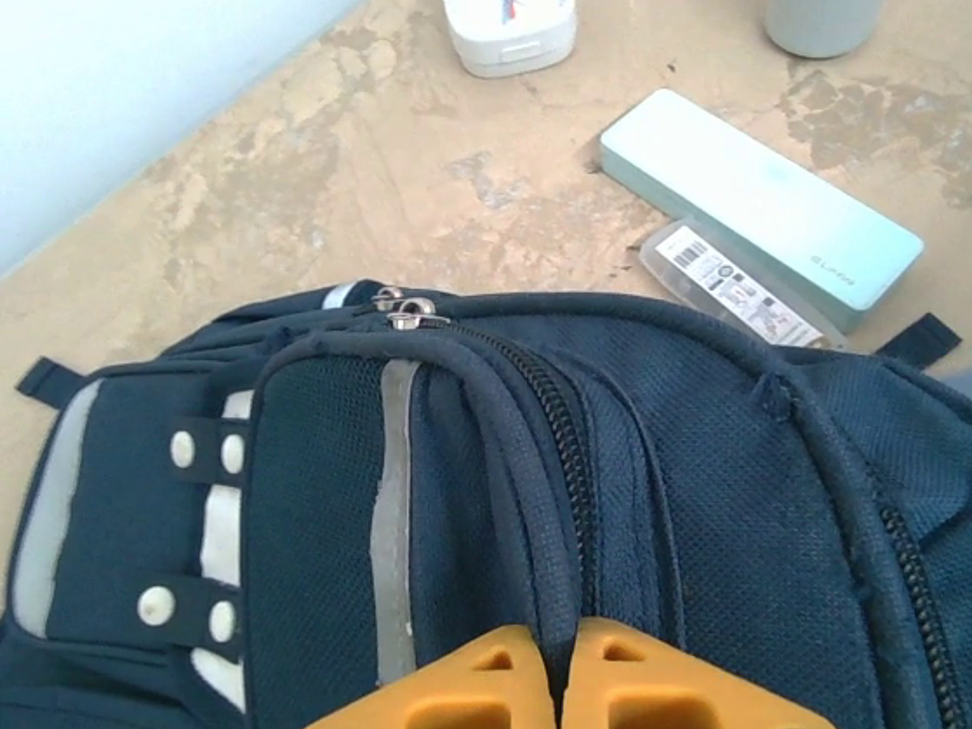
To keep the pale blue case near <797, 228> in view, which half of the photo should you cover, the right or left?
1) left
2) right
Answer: 1) left
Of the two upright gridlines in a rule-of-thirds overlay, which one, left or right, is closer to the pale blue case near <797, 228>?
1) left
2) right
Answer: 2) right
